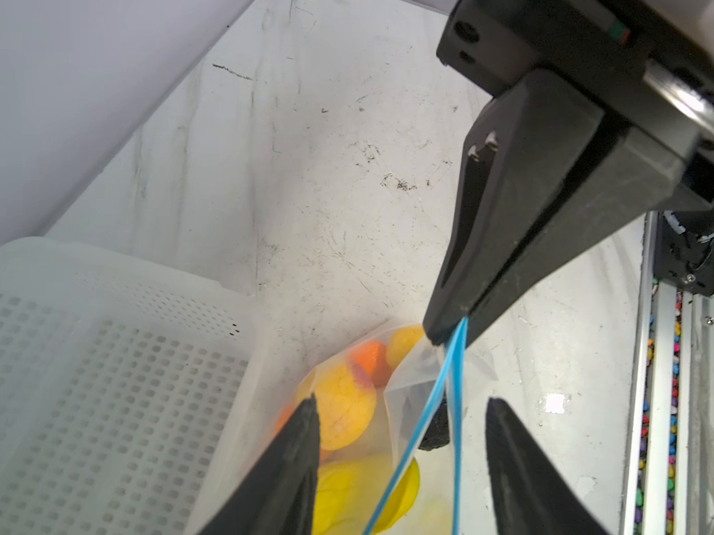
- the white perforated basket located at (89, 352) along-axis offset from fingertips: 0.212 m
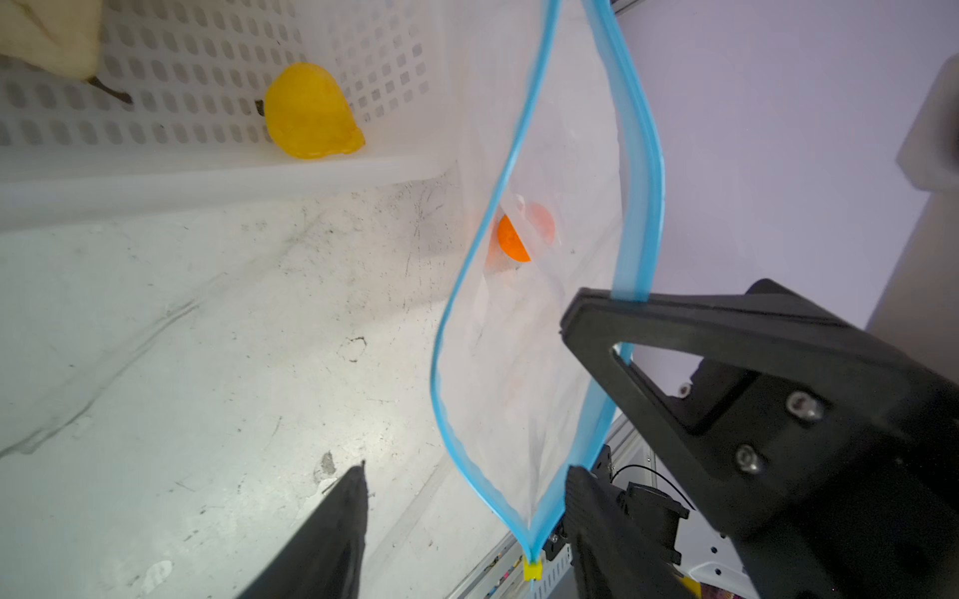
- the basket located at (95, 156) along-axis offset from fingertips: 0.132 m
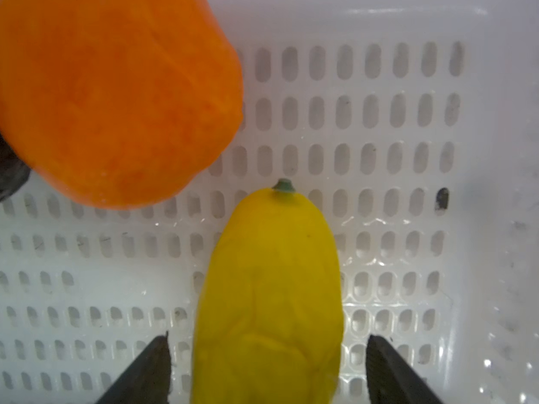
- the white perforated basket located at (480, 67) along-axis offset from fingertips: 0.043 m
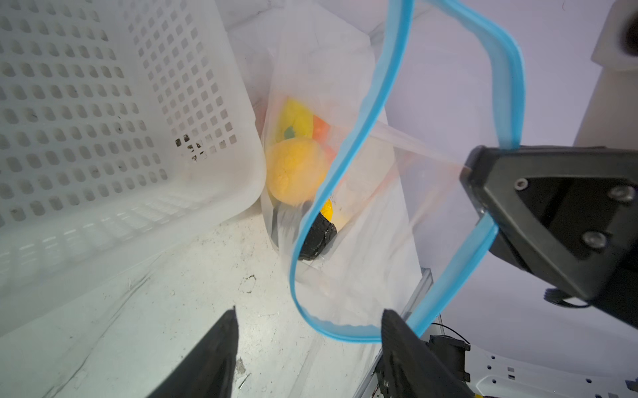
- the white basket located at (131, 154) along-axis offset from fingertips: 0.146 m
